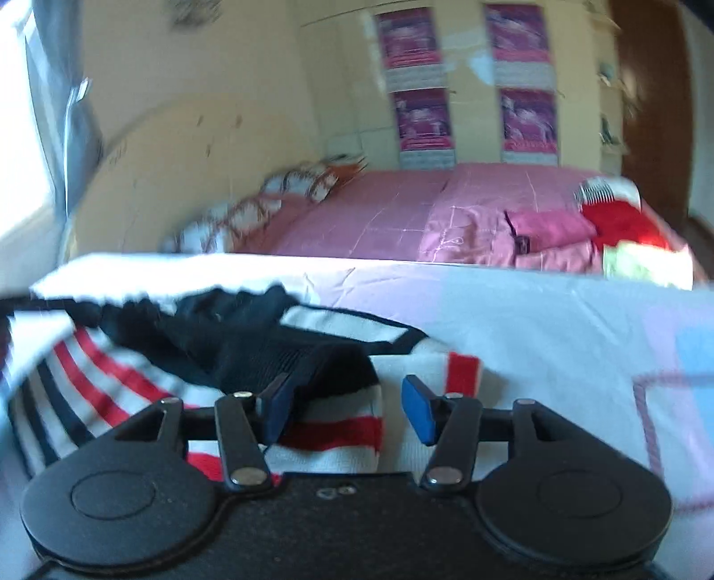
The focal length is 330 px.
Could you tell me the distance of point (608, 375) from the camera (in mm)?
181

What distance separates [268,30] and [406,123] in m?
1.233

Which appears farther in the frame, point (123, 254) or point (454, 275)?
point (123, 254)

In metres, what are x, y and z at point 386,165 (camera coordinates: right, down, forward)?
(0.293, -1.076, 2.436)

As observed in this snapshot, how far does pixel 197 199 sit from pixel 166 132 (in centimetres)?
36.7

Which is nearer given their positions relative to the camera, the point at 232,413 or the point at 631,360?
the point at 232,413

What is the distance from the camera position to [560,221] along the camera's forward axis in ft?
2.901

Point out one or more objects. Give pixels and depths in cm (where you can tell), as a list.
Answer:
- white sheet [536, 339]: 23.0 cm
- pink bed [402, 209]: 134.0 cm
- brown door [652, 102]

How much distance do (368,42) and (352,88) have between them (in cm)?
39.8

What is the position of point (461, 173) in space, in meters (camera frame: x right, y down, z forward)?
(0.576, -0.665, 1.540)

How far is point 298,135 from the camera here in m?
2.091

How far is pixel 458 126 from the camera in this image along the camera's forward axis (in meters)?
2.050

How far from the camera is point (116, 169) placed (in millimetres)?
1005

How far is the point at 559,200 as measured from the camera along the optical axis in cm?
107.2

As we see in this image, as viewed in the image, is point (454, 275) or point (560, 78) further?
point (560, 78)

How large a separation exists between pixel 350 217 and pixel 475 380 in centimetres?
124.1

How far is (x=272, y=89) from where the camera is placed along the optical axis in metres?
1.848

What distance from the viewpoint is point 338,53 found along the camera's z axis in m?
1.965
